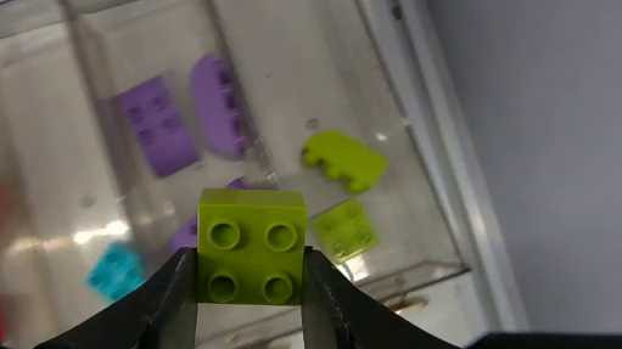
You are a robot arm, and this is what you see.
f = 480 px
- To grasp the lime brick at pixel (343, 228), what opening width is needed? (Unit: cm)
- ~3.1 cm
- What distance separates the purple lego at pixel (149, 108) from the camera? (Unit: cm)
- ~30.1 cm
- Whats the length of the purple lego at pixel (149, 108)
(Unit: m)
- ~0.059 m
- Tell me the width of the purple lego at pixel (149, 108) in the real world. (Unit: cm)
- ~2.9 cm
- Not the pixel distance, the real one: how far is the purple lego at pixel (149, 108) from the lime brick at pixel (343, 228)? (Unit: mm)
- ~141 mm
